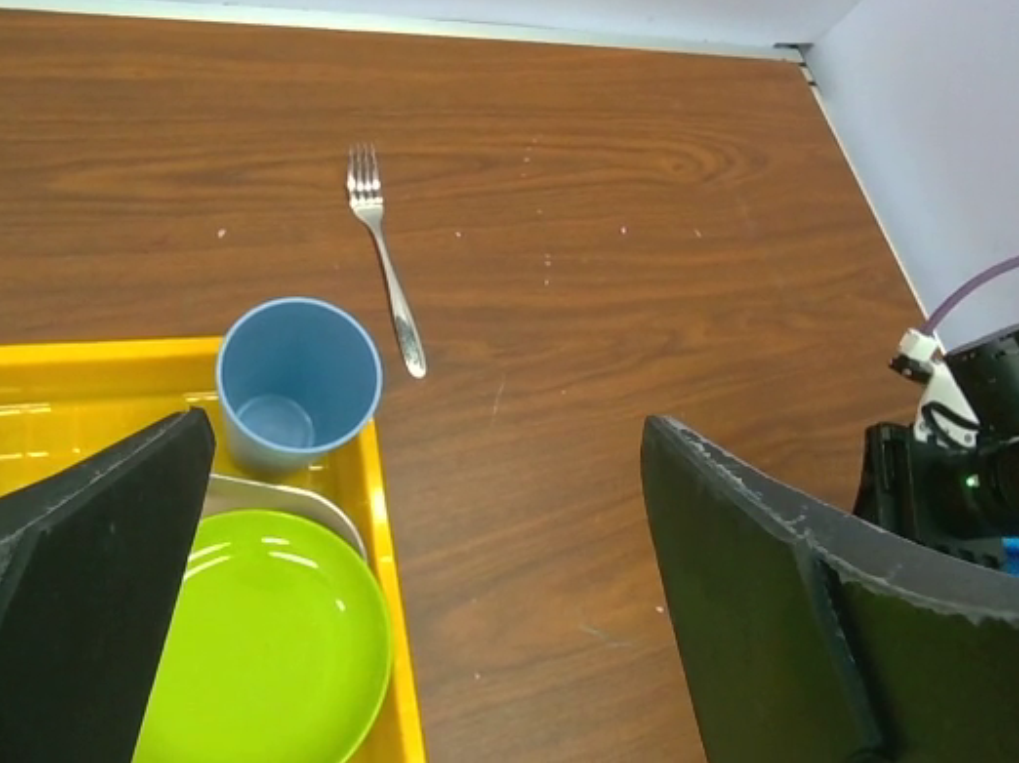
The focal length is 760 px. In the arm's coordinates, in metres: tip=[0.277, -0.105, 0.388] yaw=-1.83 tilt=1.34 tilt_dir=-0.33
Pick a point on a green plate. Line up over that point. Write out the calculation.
Green plate: pixel (278, 656)
Going straight down, the gripper lands at: (257, 606)
Error right in the image ~ 0.014 m
Error up in the image ~ -0.024 m
Image right, in the arm's axes = (cos(yaw), sin(yaw)) = (cos(-1.83), sin(-1.83)) = (-0.256, -0.967)
Image up, in the arm's axes = (-sin(yaw), cos(yaw)) = (0.967, -0.256)
Move = error right * image right + error up * image up = 0.014 * (-0.256, -0.967) + (-0.024) * (0.967, -0.256) = (-0.027, -0.007) m
Target = tip + move = (0.277, -0.105) + (-0.027, -0.007) = (0.250, -0.112) m
Distance to move = sqrt((-0.027)**2 + (-0.007)**2) = 0.028 m
Lined up to begin with (within 0.02 m)? 0.028 >= 0.02, so no
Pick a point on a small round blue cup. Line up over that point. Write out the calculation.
Small round blue cup: pixel (299, 373)
Going straight down, the gripper lands at: (257, 606)
Error right in the image ~ 0.010 m
Error up in the image ~ 0.142 m
Image right, in the arm's axes = (cos(yaw), sin(yaw)) = (cos(-1.83), sin(-1.83)) = (-0.256, -0.967)
Image up, in the arm's axes = (-sin(yaw), cos(yaw)) = (0.967, -0.256)
Move = error right * image right + error up * image up = 0.010 * (-0.256, -0.967) + 0.142 * (0.967, -0.256) = (0.135, -0.046) m
Target = tip + move = (0.277, -0.105) + (0.135, -0.046) = (0.412, -0.151) m
Distance to move = sqrt(0.135**2 + (-0.046)**2) = 0.143 m
Lined up to begin with (within 0.02 m)? 0.143 >= 0.02, so no
